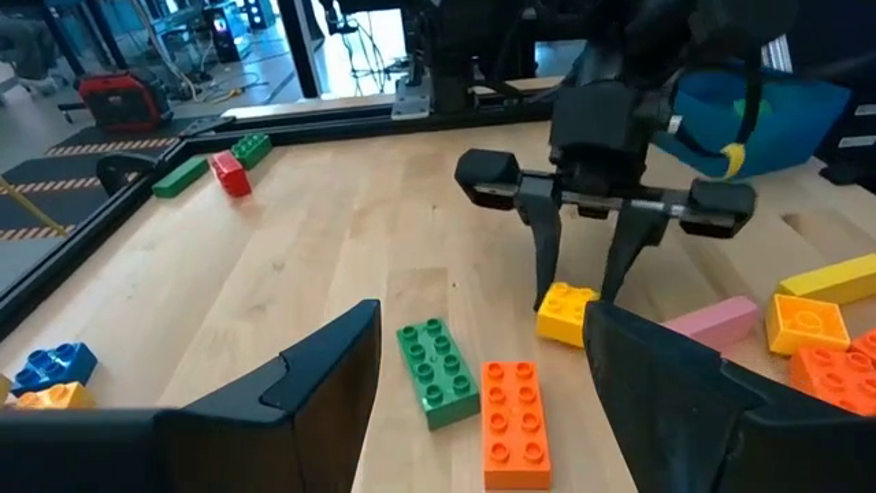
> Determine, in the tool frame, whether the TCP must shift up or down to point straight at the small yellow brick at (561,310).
Down
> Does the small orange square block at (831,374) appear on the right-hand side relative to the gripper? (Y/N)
Y
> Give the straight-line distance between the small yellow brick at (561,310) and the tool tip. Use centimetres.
Approx. 18.3 cm
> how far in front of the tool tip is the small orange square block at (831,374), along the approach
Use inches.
Approx. 3.7 in
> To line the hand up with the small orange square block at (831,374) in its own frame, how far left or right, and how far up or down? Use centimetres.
18.9 cm to the right, 8.1 cm down
